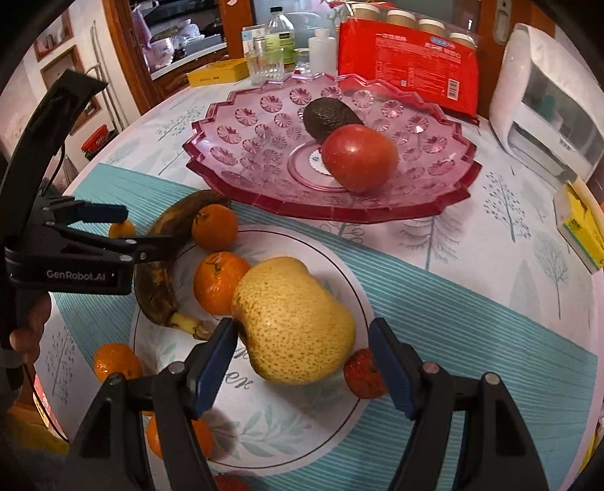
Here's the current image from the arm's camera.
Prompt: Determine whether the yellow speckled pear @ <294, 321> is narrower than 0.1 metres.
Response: Yes

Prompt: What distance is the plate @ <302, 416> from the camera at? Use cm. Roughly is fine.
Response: About 13 centimetres

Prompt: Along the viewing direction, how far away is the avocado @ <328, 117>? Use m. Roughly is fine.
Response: About 0.21 metres

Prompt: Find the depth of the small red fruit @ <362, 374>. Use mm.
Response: About 118 millimetres

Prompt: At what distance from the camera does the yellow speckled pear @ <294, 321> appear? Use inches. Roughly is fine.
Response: About 4 inches

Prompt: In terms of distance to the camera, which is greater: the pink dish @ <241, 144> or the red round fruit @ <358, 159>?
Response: The pink dish

